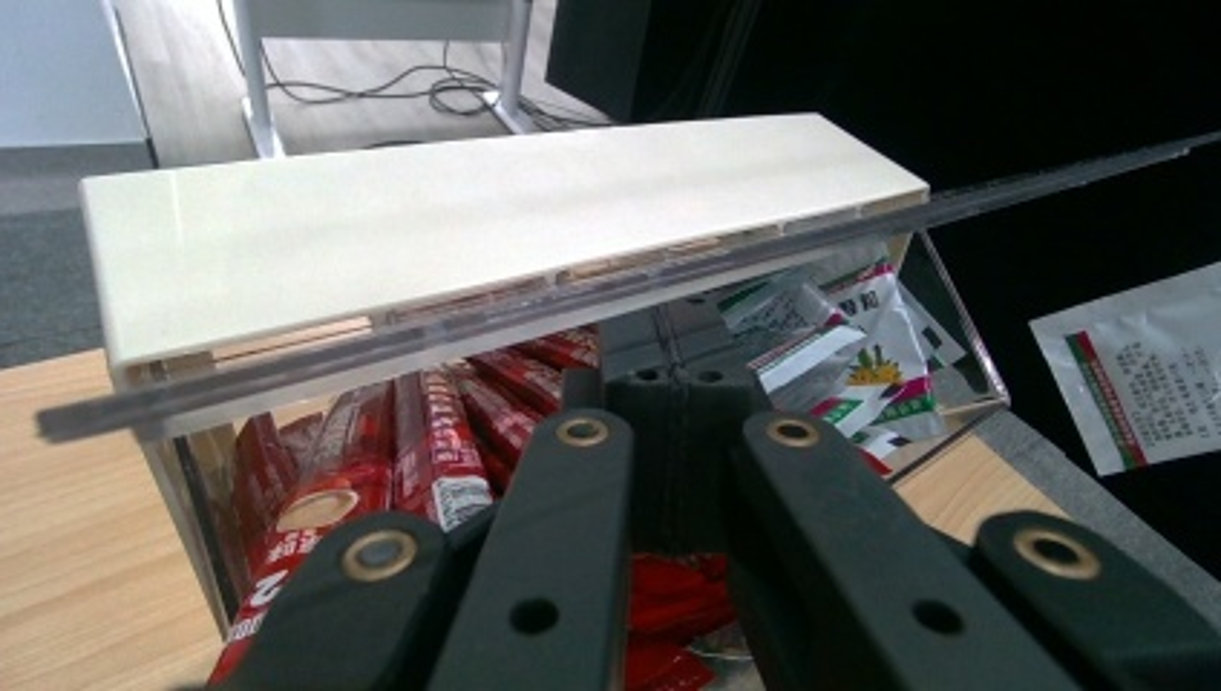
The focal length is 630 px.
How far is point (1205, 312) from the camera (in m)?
0.218
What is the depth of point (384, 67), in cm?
217.0
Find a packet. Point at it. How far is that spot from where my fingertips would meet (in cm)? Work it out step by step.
Where the fingertips would meet: at (666, 357), depth ≈ 11.2 cm
Packet: at (1130, 346), depth ≈ 23.1 cm
Ahead = object depth - fingertip depth = 23.1 - 11.2 = 11.9 cm
Right of the fingertips ≈ 18.3 cm
Down from the fingertips ≈ -0.2 cm
Total distance = sqrt(ahead^2 + right^2 + down^2) = sqrt(11.9^2 + 18.3^2 + (-0.2)^2) = 21.8 cm
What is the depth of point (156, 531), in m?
0.329
